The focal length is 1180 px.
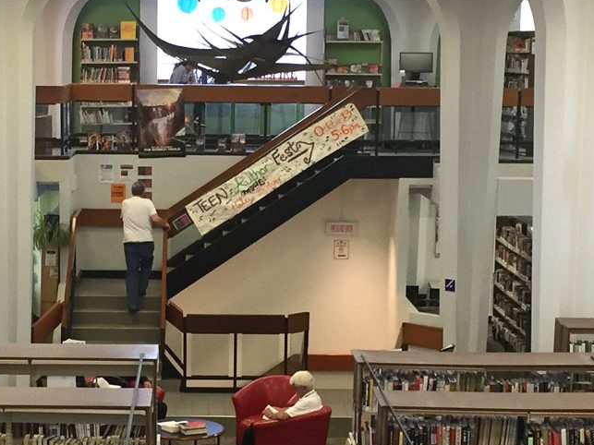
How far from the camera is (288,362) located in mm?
14044

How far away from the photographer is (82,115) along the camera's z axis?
55.1ft

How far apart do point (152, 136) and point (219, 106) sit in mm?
1054

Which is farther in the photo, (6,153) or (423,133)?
(423,133)

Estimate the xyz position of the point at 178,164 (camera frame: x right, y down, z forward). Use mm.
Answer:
(-1707, -828, 16869)

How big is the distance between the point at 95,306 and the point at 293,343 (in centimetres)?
300

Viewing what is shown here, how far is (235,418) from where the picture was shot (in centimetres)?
1264

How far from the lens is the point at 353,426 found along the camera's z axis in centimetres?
786

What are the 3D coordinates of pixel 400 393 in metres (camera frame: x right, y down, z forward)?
(0.56, 0.95, 6.63)

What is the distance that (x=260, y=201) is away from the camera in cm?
1457

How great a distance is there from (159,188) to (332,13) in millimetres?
6112

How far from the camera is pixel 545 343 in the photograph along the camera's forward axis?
9750mm

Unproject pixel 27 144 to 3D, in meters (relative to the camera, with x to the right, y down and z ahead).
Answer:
(-2.82, -0.82, 12.20)

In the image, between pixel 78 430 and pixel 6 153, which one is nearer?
pixel 78 430

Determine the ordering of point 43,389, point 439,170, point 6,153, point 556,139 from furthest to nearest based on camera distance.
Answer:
point 439,170 > point 6,153 > point 556,139 > point 43,389

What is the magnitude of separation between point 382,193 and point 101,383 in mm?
7819

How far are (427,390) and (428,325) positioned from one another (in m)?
7.61

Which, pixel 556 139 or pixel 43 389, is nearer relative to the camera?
pixel 43 389

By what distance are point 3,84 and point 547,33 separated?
17.8ft

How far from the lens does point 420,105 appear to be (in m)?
16.0

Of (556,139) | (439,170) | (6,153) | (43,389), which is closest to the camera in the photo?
(43,389)

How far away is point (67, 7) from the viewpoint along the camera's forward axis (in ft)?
64.3

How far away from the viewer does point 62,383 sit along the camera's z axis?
9.58 meters
